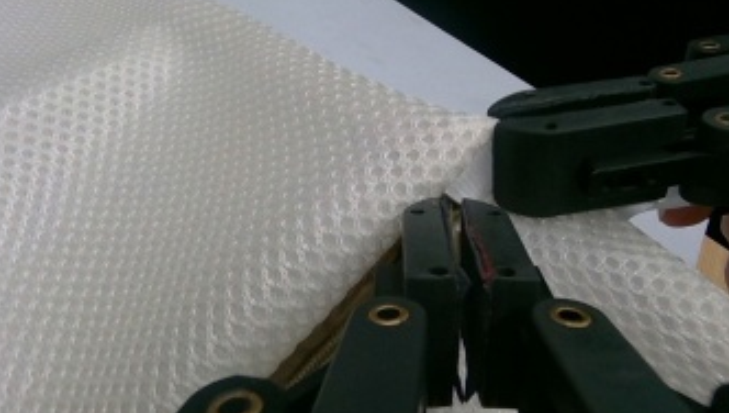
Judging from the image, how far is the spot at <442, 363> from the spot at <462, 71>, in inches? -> 11.6 in
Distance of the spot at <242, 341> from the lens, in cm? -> 10.5 cm
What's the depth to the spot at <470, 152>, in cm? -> 10.2 cm
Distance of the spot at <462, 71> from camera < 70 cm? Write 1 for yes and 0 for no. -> 1
